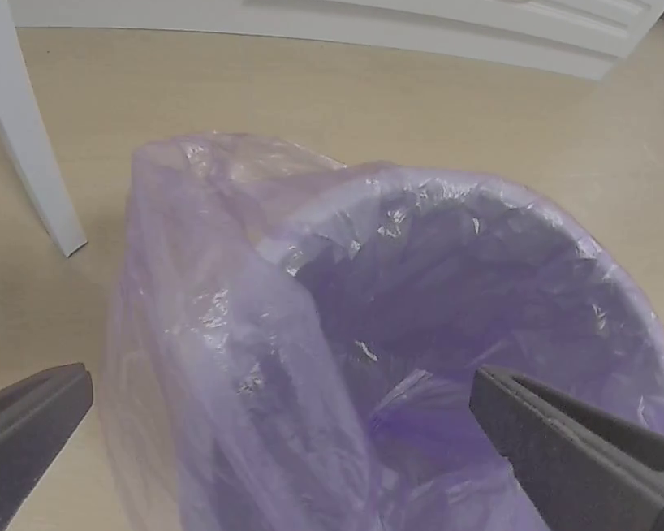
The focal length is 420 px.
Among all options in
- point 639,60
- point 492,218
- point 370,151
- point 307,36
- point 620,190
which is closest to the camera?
point 492,218

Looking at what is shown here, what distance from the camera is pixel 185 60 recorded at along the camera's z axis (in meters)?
0.490

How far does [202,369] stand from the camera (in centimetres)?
12.6

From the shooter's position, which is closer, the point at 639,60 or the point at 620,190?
the point at 620,190

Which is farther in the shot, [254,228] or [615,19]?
[615,19]

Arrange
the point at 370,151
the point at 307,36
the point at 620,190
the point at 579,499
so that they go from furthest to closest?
the point at 620,190, the point at 307,36, the point at 370,151, the point at 579,499

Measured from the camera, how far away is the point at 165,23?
19.34 inches

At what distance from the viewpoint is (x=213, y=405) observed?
12.4 centimetres

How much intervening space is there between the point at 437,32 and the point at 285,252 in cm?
61.2

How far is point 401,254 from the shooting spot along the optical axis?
0.202 meters

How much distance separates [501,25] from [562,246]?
0.572 m

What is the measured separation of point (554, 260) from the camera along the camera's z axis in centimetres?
21.2

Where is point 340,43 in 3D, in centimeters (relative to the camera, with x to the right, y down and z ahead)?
(1.9, -34.2, 59.5)

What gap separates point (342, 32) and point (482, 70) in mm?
274

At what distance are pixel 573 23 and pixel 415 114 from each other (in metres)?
0.384

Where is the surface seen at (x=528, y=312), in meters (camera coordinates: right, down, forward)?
(0.114, 0.030, 0.241)

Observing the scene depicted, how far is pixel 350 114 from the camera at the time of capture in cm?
53.4

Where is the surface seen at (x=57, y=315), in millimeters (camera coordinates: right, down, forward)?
(-237, 54, 328)

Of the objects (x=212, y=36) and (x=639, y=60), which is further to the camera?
(x=639, y=60)

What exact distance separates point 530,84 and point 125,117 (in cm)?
70.1

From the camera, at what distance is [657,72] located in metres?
0.999

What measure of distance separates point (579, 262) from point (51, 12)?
64.2 cm

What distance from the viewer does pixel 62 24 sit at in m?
0.444
